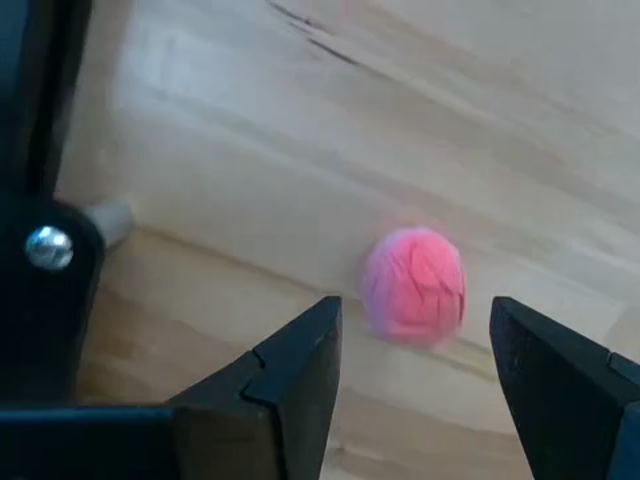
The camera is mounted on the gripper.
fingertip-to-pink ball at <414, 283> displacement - 0.3 cm left, then 1.0 cm up, then 0.0 cm forward.
